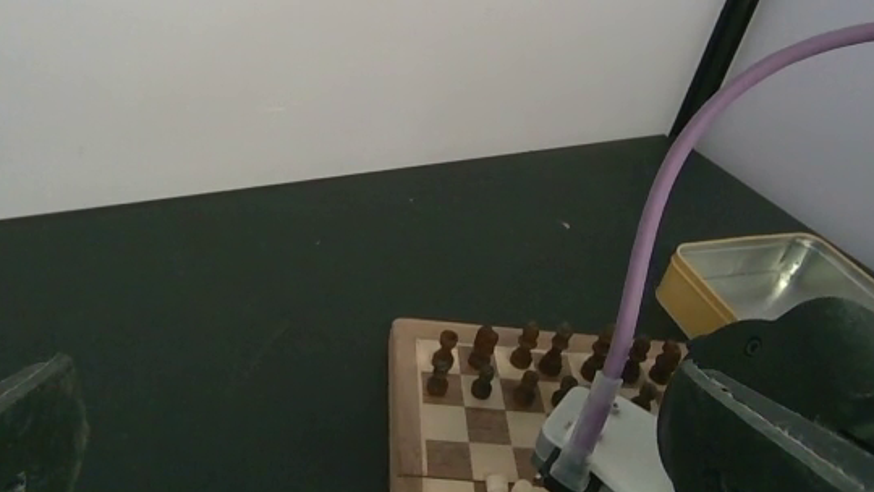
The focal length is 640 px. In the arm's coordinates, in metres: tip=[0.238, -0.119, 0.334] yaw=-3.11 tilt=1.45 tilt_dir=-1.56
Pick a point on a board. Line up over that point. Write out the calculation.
Board: at (455, 437)
Going straight down, the gripper lands: below the image
Error right in the image ≈ 0.093 m
Error up in the image ≈ 0.214 m
Image right, in the arm's axes = (cos(yaw), sin(yaw)) = (cos(-3.11), sin(-3.11)) = (-1.000, -0.032)
Image up, in the arm's axes = (-sin(yaw), cos(yaw)) = (0.032, -1.000)
Move = error right × image right + error up × image up = 0.093 × (-1.000, -0.032) + 0.214 × (0.032, -1.000) = (-0.086, -0.217) m
New position = tip + move = (0.238, -0.119) + (-0.086, -0.217) = (0.152, -0.336) m
Length of the move = √((-0.086)² + (-0.217)²) = 0.233 m
Lined up before moving (within 0.02 m)? 0.233 ≥ 0.02, so no
